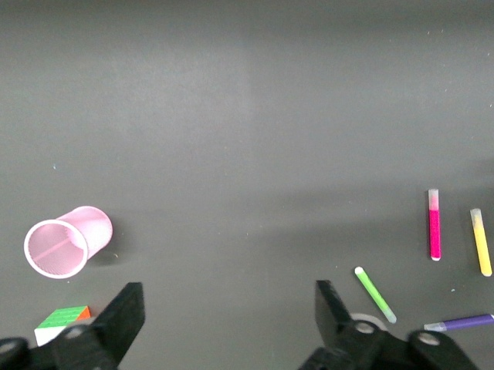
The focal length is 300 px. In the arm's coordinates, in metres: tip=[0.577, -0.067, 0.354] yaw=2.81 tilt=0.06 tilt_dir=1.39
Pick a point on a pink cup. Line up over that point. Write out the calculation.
Pink cup: pixel (60, 244)
Spot straight below the gripper: (241, 193)
Gap right in the image ~ -0.303 m
Gap up in the image ~ -0.074 m
Image right, in the arm's axes = (cos(yaw), sin(yaw)) = (cos(2.81), sin(2.81)) = (-0.946, 0.326)
Image up, in the arm's axes = (-sin(yaw), cos(yaw)) = (-0.326, -0.946)
Move = gap right * image right + gap up * image up = -0.303 * (-0.946, 0.326) + (-0.074) * (-0.326, -0.946) = (0.311, -0.029) m
Target = tip + move = (0.577, -0.067) + (0.311, -0.029) = (0.888, -0.096) m
Distance to move = sqrt(0.311**2 + (-0.029)**2) = 0.312 m
Lined up before moving (within 0.02 m)? 0.312 >= 0.02, so no
